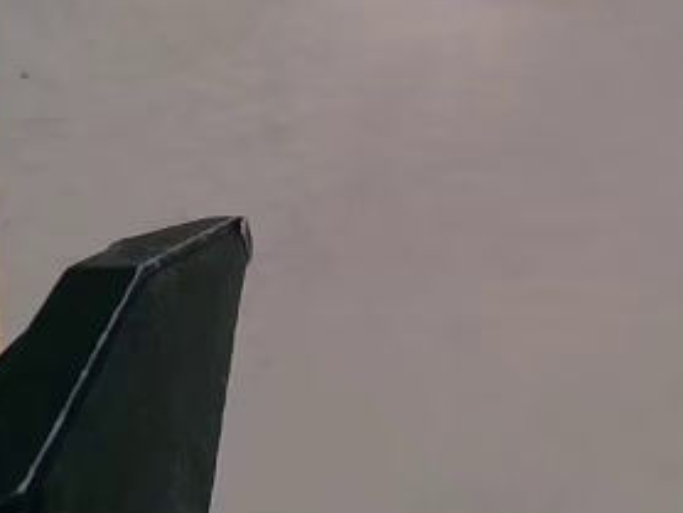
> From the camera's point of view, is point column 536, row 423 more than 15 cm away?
Yes
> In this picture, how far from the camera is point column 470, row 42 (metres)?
0.263 m
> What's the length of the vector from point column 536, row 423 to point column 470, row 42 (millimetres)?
105 mm
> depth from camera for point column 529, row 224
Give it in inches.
9.6 in
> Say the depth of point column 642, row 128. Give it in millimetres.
257 mm
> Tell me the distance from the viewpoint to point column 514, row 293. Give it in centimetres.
23.7 cm
